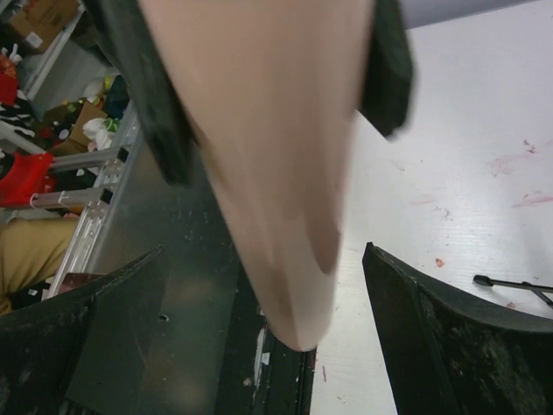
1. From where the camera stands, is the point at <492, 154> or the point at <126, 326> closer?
point at <126, 326>
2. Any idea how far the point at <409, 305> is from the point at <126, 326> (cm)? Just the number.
8.6
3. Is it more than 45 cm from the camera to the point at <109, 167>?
yes
